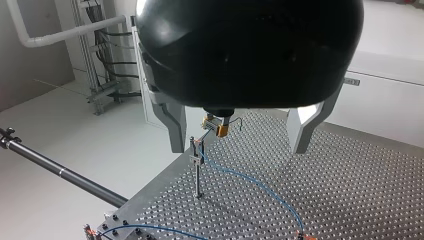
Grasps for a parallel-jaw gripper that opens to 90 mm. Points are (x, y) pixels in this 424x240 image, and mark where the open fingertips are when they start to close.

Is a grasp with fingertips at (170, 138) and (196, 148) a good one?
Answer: No

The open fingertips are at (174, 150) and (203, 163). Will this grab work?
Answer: No

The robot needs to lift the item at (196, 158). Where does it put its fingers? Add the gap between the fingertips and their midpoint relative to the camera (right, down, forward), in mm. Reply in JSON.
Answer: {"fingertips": [[188, 146], [205, 154]], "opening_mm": 49, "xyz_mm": [-40, 53, 673]}

